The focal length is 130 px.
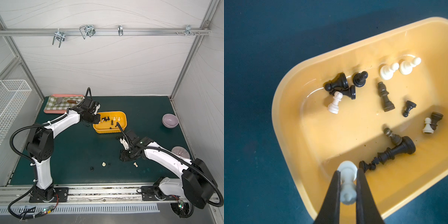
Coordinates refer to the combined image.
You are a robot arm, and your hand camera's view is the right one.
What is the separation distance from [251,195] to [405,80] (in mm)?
265

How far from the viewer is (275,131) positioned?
11.7 centimetres

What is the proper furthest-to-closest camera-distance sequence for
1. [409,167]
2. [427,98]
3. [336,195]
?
[427,98]
[409,167]
[336,195]

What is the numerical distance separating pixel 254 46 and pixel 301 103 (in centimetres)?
9.2

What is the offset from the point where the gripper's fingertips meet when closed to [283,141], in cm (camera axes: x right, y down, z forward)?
(-5.5, -2.4, 2.2)

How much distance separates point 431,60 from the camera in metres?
0.18

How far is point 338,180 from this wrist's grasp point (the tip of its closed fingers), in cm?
1.6

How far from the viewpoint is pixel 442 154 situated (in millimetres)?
150

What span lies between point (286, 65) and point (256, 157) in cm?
12.0

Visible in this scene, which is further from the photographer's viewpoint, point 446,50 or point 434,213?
point 434,213

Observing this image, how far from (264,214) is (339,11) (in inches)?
11.11

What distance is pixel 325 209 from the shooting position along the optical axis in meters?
0.06

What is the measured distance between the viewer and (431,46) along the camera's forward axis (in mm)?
168

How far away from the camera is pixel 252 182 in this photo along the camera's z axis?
17.3 cm

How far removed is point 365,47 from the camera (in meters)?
0.13

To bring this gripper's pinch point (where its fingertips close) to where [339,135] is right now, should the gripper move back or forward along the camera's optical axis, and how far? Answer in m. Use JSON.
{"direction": "forward", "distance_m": 0.085}

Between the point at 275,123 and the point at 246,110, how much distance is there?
3.29 inches

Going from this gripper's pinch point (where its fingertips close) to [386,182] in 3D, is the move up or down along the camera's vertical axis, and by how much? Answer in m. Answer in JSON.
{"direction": "down", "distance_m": 0.033}

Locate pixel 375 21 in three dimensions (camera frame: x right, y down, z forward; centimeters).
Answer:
(6.4, -13.6, 19.2)

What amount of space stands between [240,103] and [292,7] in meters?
0.14

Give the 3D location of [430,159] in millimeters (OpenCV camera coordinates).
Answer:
(122, 57, 152)

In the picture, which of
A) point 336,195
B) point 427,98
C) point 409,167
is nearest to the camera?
point 336,195

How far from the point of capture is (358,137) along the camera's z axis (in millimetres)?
184

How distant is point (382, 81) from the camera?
0.621 ft

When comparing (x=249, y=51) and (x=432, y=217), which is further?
(x=432, y=217)

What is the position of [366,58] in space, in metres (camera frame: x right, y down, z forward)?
(0.042, -0.067, 0.163)
